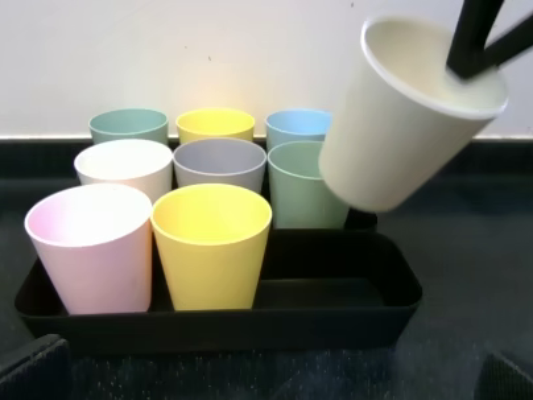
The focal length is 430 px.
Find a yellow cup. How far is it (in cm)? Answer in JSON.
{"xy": [210, 218], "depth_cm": 29.9}
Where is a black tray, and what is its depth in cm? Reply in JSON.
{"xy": [338, 295], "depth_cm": 33.5}
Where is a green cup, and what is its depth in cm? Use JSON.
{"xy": [309, 206], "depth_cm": 32.6}
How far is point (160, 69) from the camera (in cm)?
44.0
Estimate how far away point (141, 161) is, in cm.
35.8
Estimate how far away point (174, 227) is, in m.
0.287
